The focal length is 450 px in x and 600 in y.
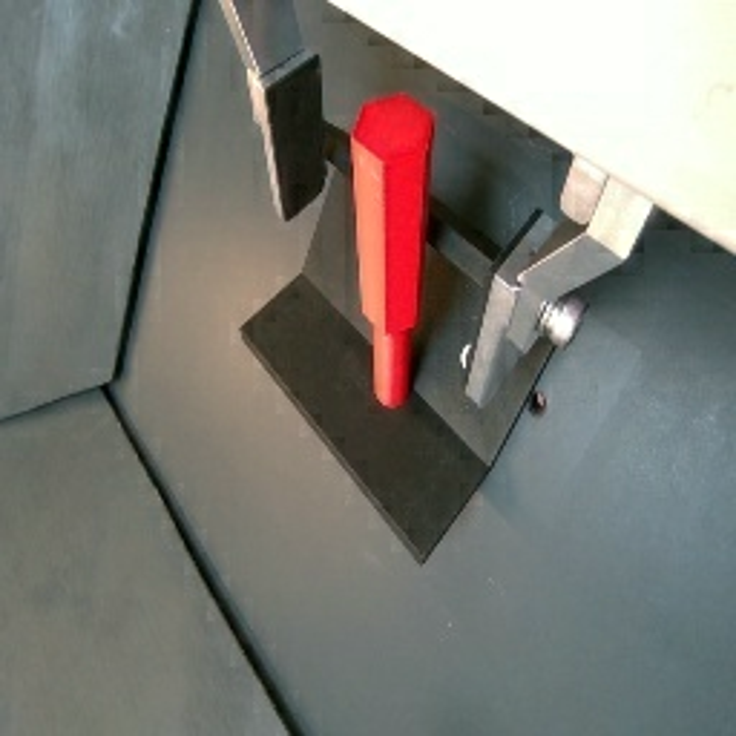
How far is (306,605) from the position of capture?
256 millimetres

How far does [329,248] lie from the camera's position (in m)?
0.222

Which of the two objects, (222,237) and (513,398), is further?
(222,237)

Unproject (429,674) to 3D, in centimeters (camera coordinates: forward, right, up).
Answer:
(21.0, 3.3, -10.9)

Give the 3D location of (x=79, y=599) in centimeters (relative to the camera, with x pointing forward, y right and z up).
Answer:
(30.3, -19.2, -11.9)

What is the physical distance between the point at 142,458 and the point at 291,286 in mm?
204

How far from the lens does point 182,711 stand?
268 mm

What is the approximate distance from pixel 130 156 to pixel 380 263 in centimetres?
24.9

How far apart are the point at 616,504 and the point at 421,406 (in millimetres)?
79

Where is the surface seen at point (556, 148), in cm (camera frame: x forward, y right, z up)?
(16.6, 7.3, 6.2)

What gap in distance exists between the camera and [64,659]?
0.287 m

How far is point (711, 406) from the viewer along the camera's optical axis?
14.4 cm

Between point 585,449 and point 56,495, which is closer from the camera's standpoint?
point 585,449

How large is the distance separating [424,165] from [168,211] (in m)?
0.253

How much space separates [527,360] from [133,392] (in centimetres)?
30.6

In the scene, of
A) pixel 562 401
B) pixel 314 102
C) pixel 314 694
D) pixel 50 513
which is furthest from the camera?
pixel 50 513

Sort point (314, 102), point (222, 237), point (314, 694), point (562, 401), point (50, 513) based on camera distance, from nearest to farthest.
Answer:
point (314, 102)
point (562, 401)
point (314, 694)
point (222, 237)
point (50, 513)

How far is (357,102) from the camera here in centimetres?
21.7

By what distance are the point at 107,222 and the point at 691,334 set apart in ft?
1.123

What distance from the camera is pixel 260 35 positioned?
5.21 inches

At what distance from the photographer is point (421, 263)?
0.462ft

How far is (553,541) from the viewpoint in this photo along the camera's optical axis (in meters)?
0.175

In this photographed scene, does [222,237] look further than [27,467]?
No
